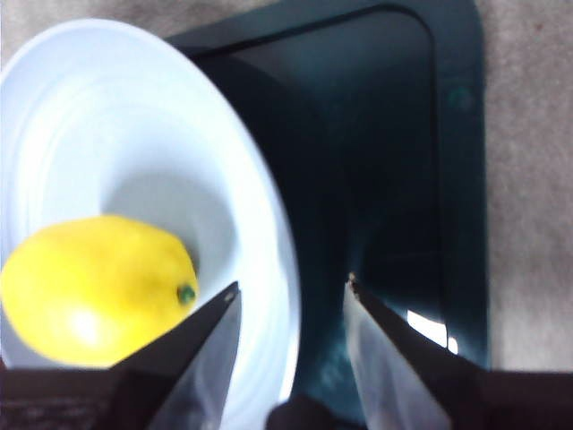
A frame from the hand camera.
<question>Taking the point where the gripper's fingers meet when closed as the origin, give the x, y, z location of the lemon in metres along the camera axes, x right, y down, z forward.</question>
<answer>-0.064, -0.006, 0.005</answer>
